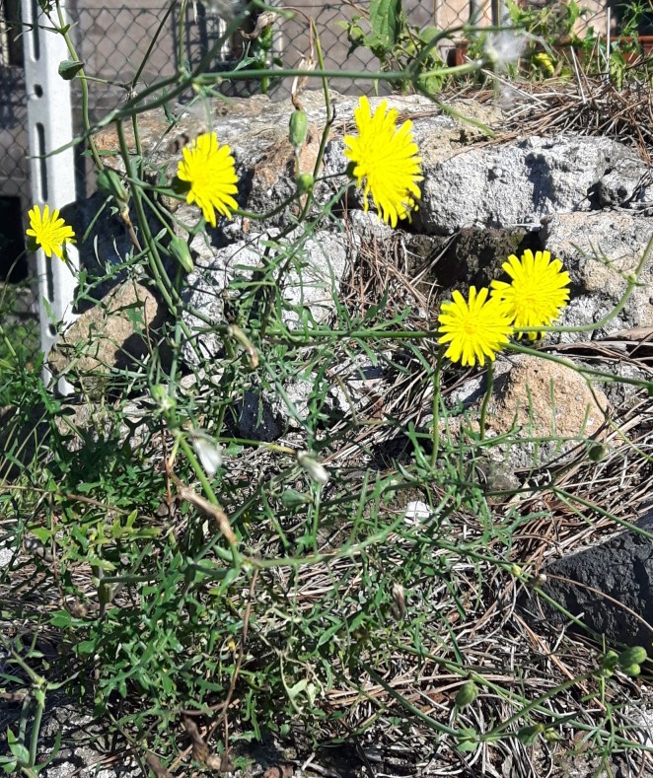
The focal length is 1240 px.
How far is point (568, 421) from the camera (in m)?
0.871
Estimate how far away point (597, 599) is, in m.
0.759
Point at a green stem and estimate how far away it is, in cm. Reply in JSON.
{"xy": [436, 405], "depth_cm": 60.8}
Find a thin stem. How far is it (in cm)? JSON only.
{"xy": [486, 400], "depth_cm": 63.9}
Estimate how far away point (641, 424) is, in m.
0.887
